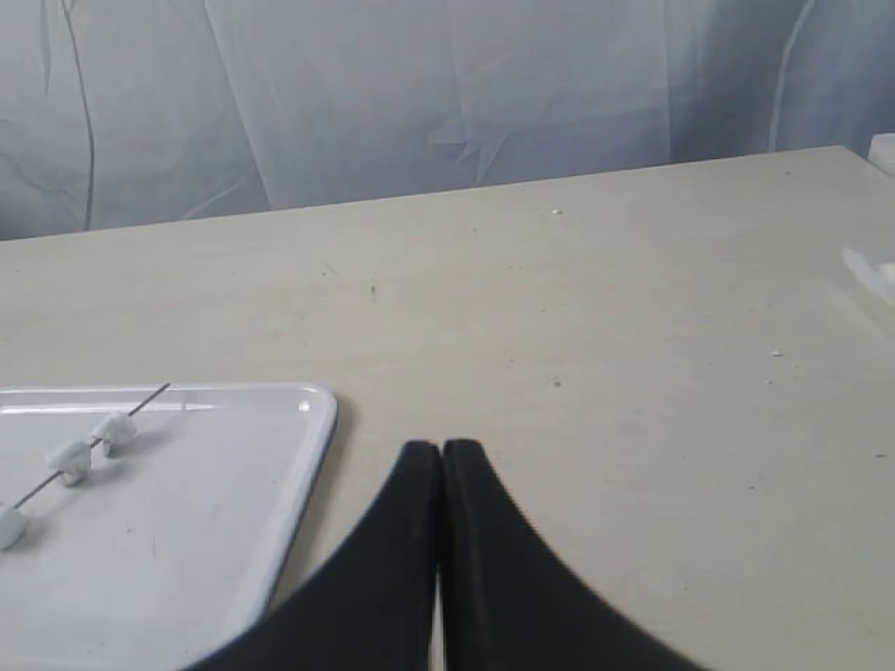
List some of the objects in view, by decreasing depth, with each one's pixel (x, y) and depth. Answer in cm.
- clear plastic object: [877, 276]; 45.8 cm
- skewer with white pieces: [69, 463]; 37.9 cm
- white tray: [174, 544]; 34.7 cm

